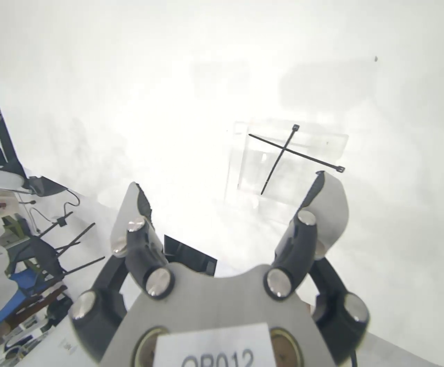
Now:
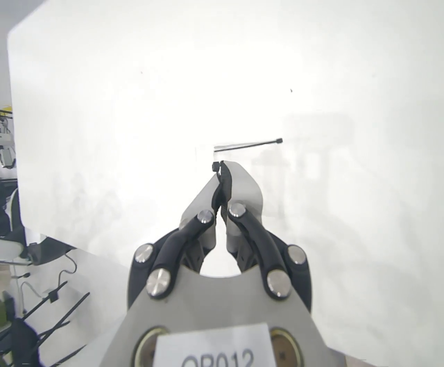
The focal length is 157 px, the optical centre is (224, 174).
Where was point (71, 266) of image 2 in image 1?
[74, 199]
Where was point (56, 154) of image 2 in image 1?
[43, 90]
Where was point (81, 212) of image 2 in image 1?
[85, 163]
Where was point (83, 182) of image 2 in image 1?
[82, 130]
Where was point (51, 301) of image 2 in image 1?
[60, 225]
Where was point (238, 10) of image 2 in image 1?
out of view
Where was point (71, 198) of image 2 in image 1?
[71, 146]
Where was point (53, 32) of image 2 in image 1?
out of view
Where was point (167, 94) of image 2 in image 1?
[193, 26]
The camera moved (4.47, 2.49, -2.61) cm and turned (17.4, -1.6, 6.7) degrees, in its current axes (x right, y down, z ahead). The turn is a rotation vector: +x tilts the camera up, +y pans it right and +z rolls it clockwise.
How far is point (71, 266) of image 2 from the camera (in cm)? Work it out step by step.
Match in image 1: (74, 199)
Lens distortion: too large to triangulate
Depth ≈ 178.2 cm
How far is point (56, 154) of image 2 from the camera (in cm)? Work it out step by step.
Match in image 1: (43, 90)
Lens distortion: too large to triangulate
Depth ≈ 38.8 cm
